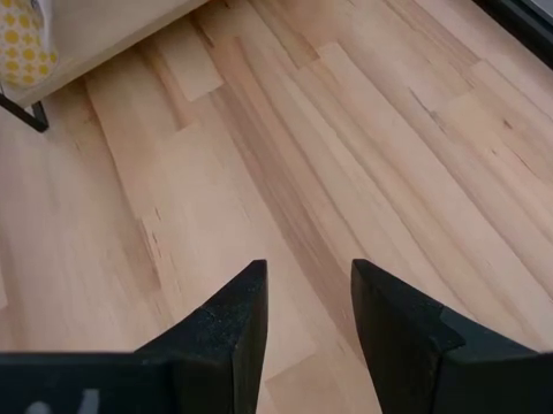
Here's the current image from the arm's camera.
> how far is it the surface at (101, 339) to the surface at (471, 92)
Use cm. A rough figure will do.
38
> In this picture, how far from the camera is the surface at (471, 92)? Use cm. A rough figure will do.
33
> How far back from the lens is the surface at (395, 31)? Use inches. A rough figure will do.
15
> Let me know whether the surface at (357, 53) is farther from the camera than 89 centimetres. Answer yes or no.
No
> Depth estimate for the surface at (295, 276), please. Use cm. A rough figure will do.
30
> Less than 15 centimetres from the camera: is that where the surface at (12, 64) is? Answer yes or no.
No
